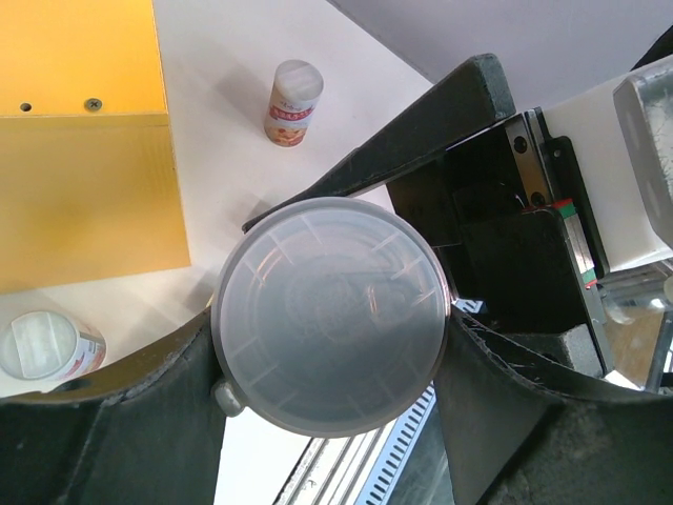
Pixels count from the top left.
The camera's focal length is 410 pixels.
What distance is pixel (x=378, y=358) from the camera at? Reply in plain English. Along the camera's viewing axis, pixel (x=378, y=358) is 11.2 centimeters out.
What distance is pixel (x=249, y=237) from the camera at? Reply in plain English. Along the camera's viewing axis, pixel (x=249, y=237) is 11.0 centimeters out.
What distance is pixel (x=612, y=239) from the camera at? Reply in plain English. Along the camera's viewing axis, pixel (x=612, y=239) is 13.1 centimeters out.
